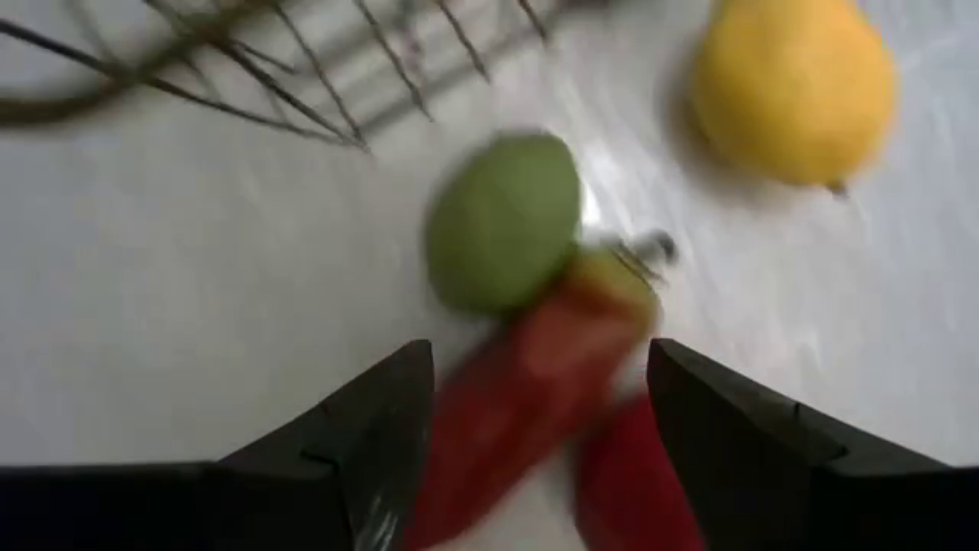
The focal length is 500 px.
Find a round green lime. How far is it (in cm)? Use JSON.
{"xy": [502, 225], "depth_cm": 13.8}
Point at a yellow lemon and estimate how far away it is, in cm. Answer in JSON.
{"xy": [793, 84], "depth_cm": 13.9}
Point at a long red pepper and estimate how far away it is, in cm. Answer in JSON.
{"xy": [526, 389], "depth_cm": 14.6}
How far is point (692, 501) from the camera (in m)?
0.087
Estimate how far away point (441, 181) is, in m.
0.181
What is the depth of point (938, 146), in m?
0.180
